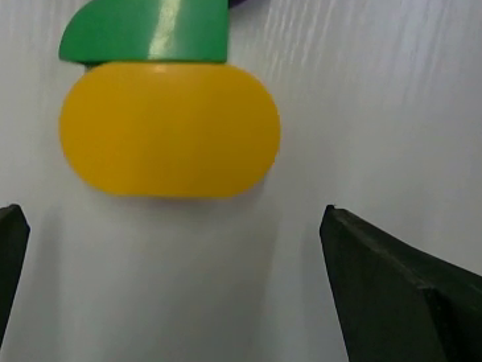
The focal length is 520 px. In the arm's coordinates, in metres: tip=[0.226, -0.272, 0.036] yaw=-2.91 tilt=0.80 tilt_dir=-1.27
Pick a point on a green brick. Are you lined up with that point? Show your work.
Green brick: pixel (124, 25)
Going straight down, the gripper lands at: (180, 204)
Gap right in the image ≈ -0.013 m
Gap up in the image ≈ 0.055 m
Image right, in the arm's axes = (cos(yaw), sin(yaw)) = (cos(-2.91), sin(-2.91)) = (-0.973, -0.230)
Image up, in the arm's axes = (-sin(yaw), cos(yaw)) = (0.230, -0.973)
Move = gap right · image right + gap up · image up = -0.013 · (-0.973, -0.230) + 0.055 · (0.230, -0.973) = (0.025, -0.051) m
New position = tip + move = (0.226, -0.272) + (0.025, -0.051) = (0.251, -0.323) m
Length of the move = √(0.025² + (-0.051)²) = 0.057 m
Lined up (within 0.02 m)? 0.057 ≥ 0.02, so no
